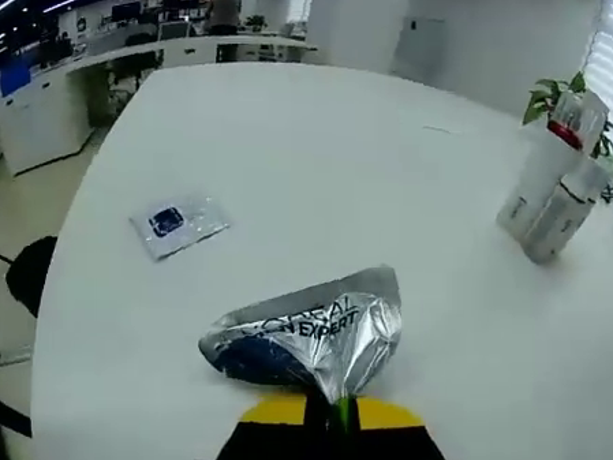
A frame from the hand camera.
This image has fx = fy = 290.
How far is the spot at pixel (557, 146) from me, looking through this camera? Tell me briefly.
Estimated at 18.0 centimetres.
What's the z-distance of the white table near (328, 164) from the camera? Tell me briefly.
28.0 centimetres or so.
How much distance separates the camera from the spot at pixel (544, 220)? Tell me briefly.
Its depth is about 20.3 centimetres.
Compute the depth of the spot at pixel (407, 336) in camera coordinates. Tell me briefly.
It's about 14.2 centimetres away.
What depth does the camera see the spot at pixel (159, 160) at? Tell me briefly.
Depth: 25.2 centimetres.
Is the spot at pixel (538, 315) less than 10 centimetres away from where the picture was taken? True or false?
false
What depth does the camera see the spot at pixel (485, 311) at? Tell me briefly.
16.2 centimetres.
